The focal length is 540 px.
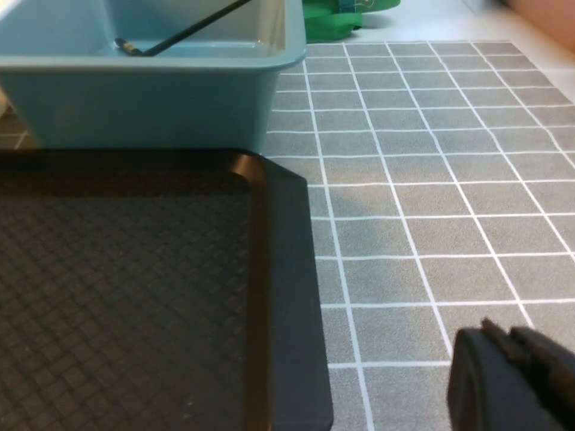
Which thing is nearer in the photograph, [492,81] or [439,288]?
[439,288]

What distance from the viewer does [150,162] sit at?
1.362 feet

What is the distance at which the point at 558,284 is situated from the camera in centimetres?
33.2

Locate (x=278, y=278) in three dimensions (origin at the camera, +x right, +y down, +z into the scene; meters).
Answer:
(-0.005, 0.034, 0.288)

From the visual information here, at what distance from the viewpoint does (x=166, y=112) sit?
393mm

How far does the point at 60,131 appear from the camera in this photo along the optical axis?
40.6cm

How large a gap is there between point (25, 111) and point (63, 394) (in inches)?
8.54

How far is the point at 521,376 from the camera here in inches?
3.50

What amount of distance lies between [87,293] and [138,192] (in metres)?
0.10

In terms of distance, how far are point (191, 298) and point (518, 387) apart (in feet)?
0.81

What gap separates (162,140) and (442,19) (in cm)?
47.6

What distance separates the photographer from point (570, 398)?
83 mm

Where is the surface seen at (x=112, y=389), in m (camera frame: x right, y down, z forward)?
(-0.085, 0.085, 0.265)

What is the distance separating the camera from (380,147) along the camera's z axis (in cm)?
46.0

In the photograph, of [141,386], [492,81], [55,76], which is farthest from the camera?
[492,81]

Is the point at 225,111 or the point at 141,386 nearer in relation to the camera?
the point at 141,386

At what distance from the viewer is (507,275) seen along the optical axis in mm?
339

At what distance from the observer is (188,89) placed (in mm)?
376

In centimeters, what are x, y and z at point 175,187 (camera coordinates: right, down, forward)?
(-8.2, -2.1, 40.1)

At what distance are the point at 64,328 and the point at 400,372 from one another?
0.593ft

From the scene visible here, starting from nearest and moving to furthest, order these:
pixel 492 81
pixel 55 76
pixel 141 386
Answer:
pixel 141 386, pixel 55 76, pixel 492 81

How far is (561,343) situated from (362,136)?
0.794 ft

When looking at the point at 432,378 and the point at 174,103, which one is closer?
the point at 432,378
